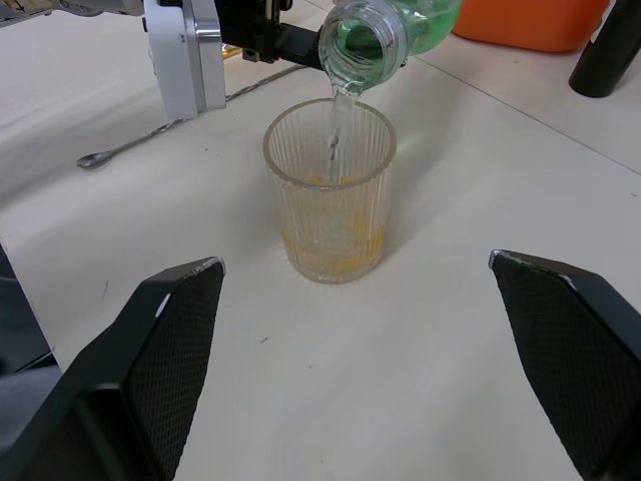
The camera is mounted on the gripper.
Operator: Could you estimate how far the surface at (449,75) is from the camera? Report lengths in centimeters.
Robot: 38.2 centimeters.
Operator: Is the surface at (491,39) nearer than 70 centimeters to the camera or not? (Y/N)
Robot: Y.
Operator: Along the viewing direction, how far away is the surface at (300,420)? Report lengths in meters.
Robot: 0.210 meters.
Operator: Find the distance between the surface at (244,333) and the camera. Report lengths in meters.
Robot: 0.240 meters.
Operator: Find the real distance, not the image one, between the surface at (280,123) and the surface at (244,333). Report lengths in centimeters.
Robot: 12.6 centimeters.
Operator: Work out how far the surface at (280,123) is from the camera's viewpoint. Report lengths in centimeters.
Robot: 21.0 centimeters.
